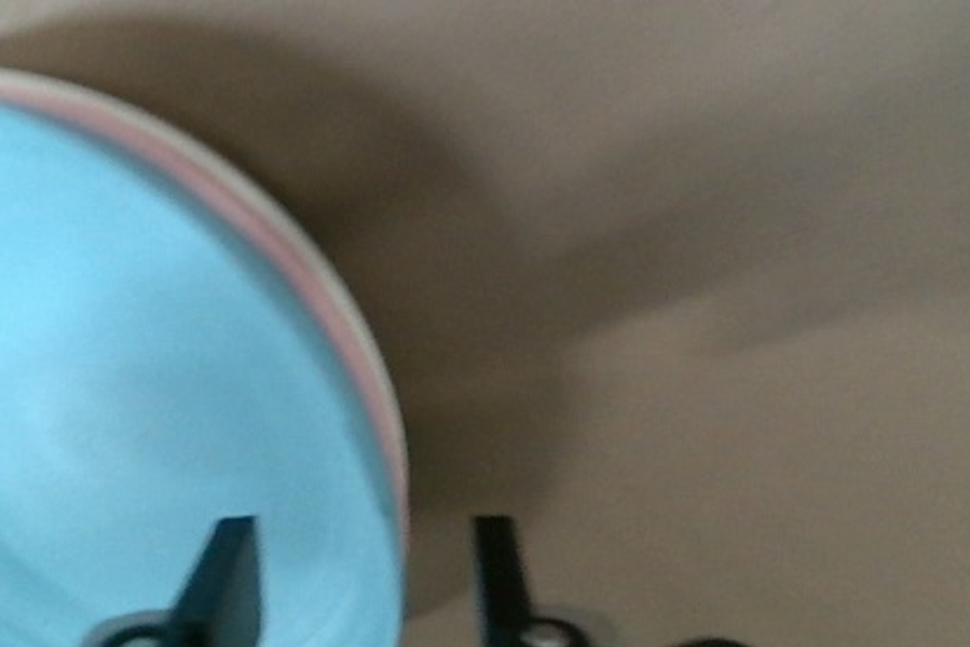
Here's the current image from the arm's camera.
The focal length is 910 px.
You point straight at the blue plate seen at x=10, y=366 after moving 94 mm left and 17 mm up.
Along where the gripper points, the separation between its tips and the blue plate seen at x=10, y=366 is 70 mm.
